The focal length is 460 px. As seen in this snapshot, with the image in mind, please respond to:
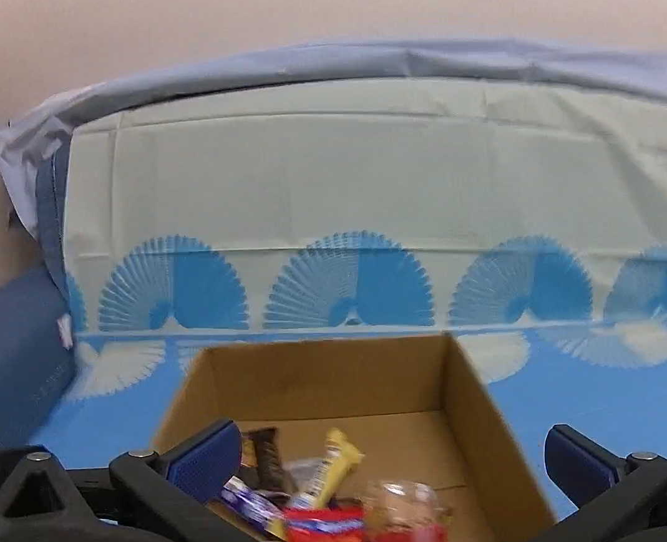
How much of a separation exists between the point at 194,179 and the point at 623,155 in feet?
2.50

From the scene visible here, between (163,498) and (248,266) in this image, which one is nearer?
(163,498)

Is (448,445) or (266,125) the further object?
(266,125)

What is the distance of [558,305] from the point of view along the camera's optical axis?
29.88 inches

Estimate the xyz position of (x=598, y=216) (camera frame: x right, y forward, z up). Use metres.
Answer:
(0.471, 0.741, 0.109)

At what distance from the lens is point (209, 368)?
503 mm

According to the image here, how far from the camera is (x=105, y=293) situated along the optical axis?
74.5 cm

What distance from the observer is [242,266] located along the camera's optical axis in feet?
2.46

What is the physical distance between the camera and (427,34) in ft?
2.69

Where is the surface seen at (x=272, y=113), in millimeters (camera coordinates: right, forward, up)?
(-104, 736, 260)

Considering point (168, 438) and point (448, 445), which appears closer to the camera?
point (168, 438)

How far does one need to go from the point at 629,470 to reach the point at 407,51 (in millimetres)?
787

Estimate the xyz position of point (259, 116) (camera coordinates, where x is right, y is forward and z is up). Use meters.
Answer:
(-0.126, 0.736, 0.254)

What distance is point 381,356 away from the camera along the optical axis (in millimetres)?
504

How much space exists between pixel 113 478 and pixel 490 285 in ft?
2.44

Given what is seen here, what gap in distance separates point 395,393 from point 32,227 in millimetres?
716

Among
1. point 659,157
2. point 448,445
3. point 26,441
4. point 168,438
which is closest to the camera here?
point 168,438

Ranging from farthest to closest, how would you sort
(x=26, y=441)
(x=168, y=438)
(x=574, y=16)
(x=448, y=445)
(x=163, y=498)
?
(x=574, y=16) → (x=26, y=441) → (x=448, y=445) → (x=168, y=438) → (x=163, y=498)

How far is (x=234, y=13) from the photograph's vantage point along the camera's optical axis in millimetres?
815

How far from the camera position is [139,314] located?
75.3 centimetres

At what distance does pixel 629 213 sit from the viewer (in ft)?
2.42

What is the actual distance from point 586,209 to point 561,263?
11.1cm

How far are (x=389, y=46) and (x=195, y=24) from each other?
39.7cm
